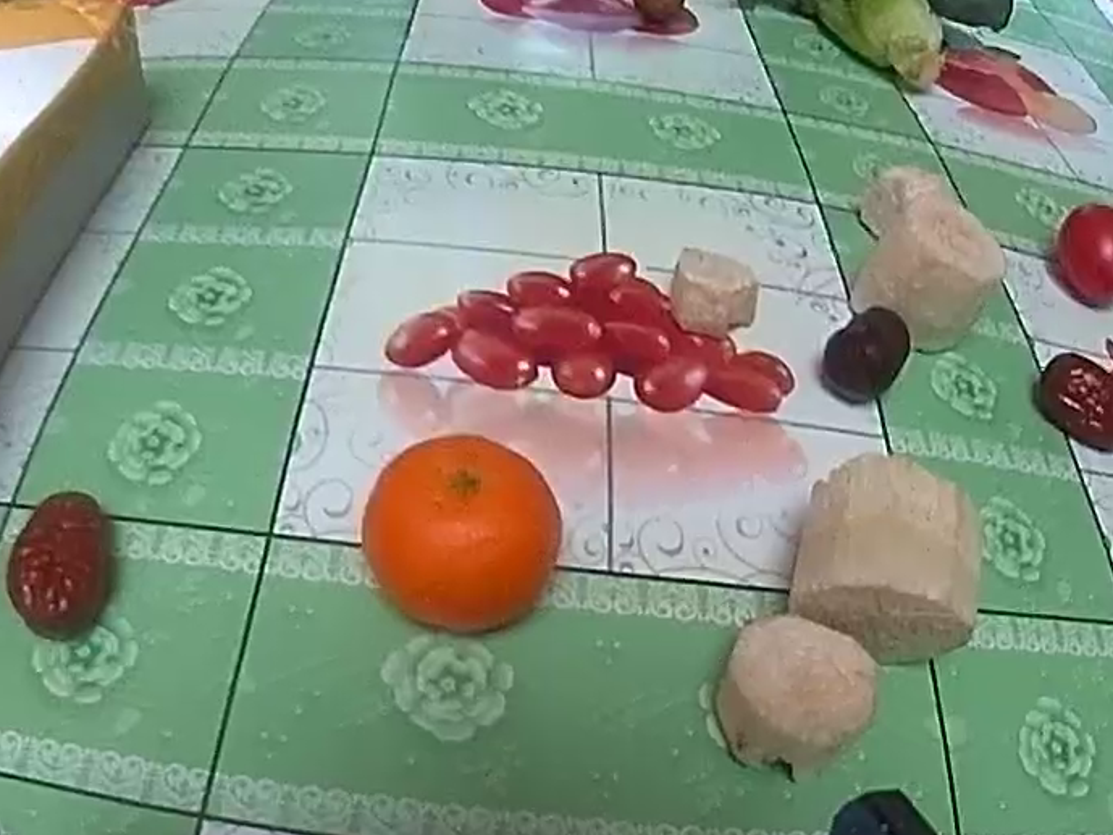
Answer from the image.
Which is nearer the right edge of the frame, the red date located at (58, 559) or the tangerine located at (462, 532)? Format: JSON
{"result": "the tangerine"}

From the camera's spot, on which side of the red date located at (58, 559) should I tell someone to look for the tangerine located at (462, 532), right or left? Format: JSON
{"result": "right"}

